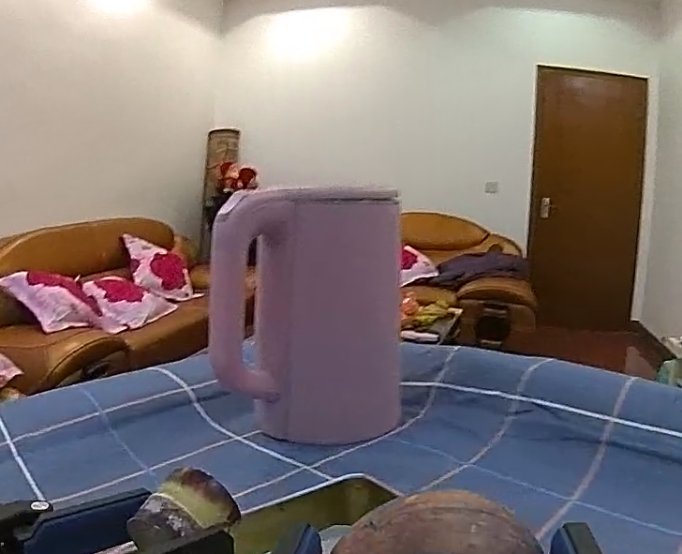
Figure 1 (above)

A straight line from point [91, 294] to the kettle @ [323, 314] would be 2.3 metres long.
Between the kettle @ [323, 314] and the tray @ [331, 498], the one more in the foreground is the tray.
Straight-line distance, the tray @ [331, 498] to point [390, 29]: 4.6 metres.
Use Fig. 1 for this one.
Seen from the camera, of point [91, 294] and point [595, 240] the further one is point [595, 240].
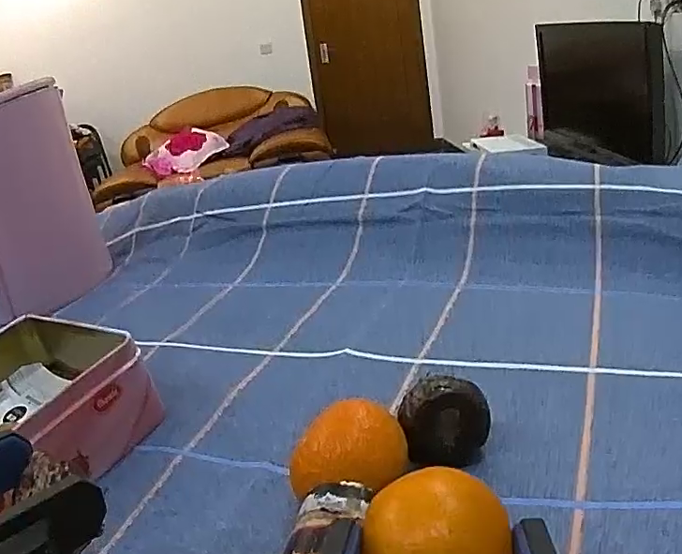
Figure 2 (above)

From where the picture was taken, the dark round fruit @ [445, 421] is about 0.2 metres away.
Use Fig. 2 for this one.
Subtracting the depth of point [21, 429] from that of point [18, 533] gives -0.1 metres.
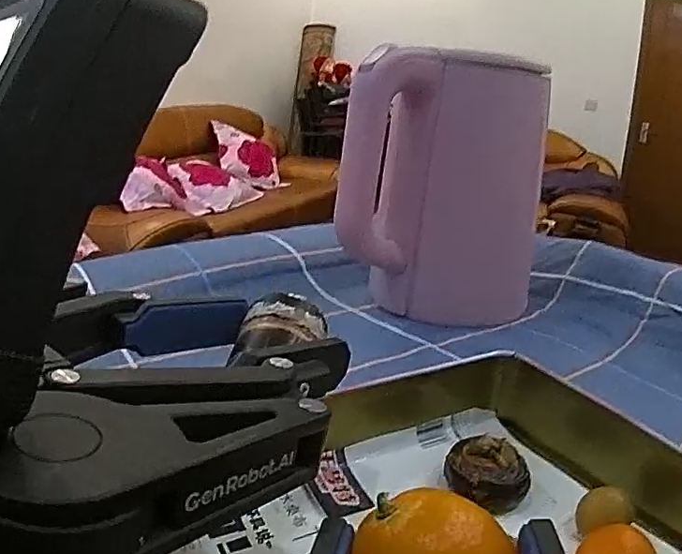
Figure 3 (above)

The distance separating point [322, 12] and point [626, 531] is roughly 4.9 metres.
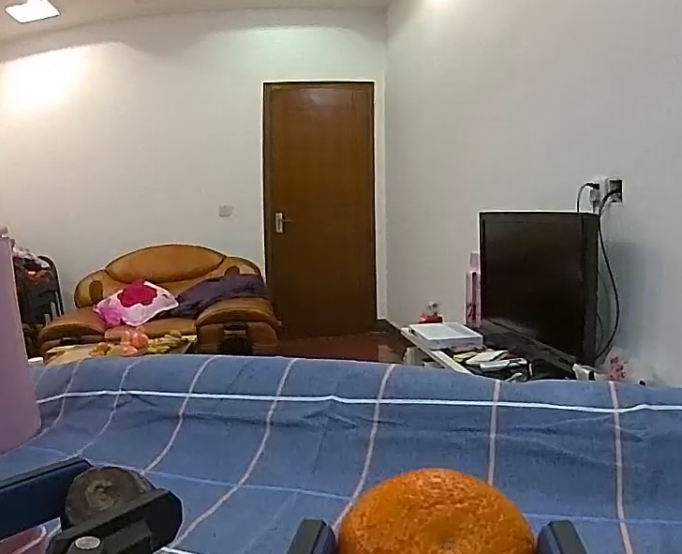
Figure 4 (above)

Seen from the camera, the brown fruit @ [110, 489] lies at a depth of 0.2 metres.
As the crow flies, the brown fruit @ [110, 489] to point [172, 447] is 0.3 metres.
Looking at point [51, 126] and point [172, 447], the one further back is point [51, 126].
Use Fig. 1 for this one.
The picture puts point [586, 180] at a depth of 4.1 metres.
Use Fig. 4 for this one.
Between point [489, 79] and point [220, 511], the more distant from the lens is point [489, 79].
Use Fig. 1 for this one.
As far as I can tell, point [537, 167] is 4.2 metres from the camera.
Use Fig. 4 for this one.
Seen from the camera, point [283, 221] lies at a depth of 4.6 metres.
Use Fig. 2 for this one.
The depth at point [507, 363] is 0.3 metres.
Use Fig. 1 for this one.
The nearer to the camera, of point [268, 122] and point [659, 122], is point [659, 122].
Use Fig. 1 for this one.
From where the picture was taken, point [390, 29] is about 4.4 metres away.
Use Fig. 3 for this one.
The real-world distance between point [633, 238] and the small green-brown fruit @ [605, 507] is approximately 4.4 metres.
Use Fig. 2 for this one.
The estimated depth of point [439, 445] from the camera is 0.2 metres.
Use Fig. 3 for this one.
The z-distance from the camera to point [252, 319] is 0.2 metres.
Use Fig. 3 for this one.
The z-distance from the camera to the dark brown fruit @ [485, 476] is 0.2 metres.
